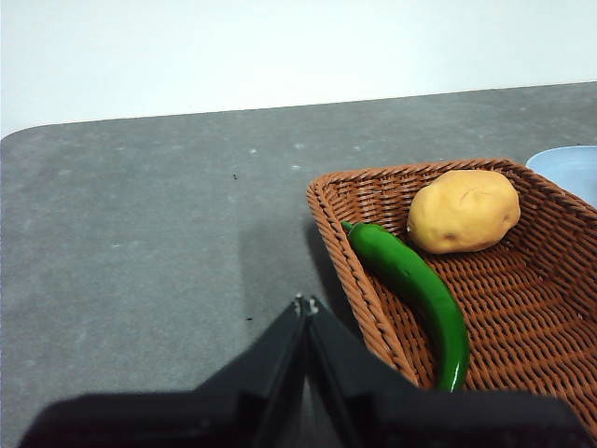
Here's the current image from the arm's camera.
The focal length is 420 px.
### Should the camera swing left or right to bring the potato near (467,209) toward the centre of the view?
Right.

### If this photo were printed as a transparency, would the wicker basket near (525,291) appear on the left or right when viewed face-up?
Right.

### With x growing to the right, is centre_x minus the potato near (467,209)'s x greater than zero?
No.

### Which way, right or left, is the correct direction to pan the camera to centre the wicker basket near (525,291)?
Right.

